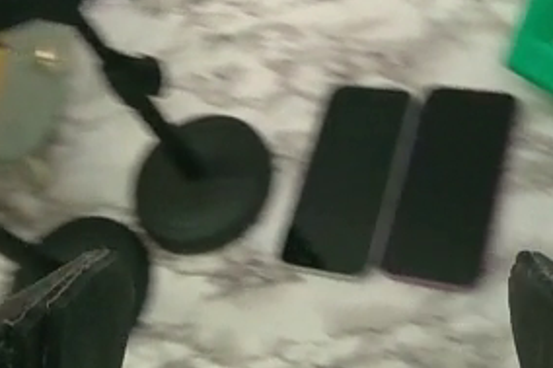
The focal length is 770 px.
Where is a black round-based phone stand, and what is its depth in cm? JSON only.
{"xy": [189, 215], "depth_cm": 54.5}
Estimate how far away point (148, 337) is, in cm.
52.7
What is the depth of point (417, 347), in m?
0.479
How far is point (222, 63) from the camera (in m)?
0.626
